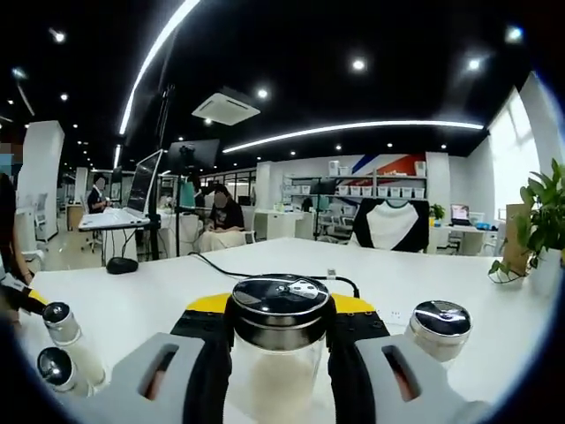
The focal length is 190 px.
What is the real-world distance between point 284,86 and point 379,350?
3.263m

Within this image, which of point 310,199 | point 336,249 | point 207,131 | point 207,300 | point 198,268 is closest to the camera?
point 207,300

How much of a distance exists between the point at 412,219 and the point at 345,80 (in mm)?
2554

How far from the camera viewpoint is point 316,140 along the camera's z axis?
4.854 m

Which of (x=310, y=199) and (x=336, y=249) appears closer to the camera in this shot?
(x=336, y=249)

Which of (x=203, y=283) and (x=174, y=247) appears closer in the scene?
(x=203, y=283)

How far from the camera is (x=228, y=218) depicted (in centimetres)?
219.8

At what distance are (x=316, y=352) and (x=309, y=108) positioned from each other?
12.502 ft

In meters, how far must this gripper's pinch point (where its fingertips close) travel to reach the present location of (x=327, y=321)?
0.042

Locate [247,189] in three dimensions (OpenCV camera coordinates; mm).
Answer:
(-1000, -689, 5586)

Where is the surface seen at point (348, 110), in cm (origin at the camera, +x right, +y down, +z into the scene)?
(134.2, -201.1, 314.1)

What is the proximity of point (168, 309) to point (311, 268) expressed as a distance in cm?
41.5

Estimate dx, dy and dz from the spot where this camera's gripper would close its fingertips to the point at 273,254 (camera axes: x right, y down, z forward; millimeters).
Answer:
(-39, 104, 555)

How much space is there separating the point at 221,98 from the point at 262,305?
2995 mm

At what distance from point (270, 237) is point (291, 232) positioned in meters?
0.423

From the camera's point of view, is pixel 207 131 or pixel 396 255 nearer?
pixel 396 255

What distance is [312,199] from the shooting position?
5331 mm

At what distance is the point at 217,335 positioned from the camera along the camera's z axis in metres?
0.061

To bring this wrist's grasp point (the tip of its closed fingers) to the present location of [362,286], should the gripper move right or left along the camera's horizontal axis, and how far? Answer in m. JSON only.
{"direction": "right", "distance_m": 0.187}

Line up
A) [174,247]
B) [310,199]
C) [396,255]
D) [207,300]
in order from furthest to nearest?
[310,199]
[174,247]
[396,255]
[207,300]

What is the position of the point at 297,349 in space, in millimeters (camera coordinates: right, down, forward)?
(9, 72, 79)

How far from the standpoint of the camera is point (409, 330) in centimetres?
8.6

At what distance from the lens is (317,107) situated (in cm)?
316.6

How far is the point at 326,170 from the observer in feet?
17.379

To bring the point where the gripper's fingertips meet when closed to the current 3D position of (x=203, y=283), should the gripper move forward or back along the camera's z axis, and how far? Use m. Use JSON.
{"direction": "forward", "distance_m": 0.258}

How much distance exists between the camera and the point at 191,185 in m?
1.633

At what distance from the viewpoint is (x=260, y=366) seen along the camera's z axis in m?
0.078
